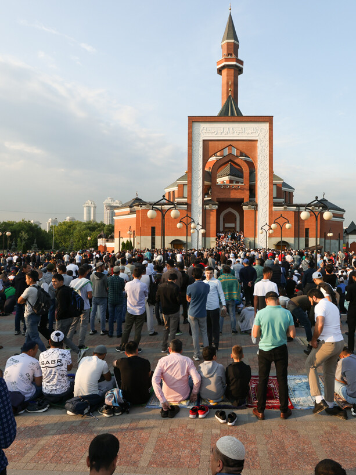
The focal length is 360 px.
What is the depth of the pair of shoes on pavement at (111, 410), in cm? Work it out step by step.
Opposite edges: (98, 409), (123, 412)
Real span ≈ 34.2 cm
Span in pixels = √((123 − 98)² + (412 − 409)²) = 25 px
Distance from the camera = focal length × real span ÷ span in pixels = 360 × 34.2 ÷ 25 = 492.5 cm
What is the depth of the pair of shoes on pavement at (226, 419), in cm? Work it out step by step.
Opposite edges: (214, 415), (237, 420)
Real span ≈ 30.1 cm
Span in pixels = √((237 − 214)² + (420 − 415)²) = 24 px
Distance from the camera = focal length × real span ÷ span in pixels = 360 × 30.1 ÷ 24 = 451.5 cm
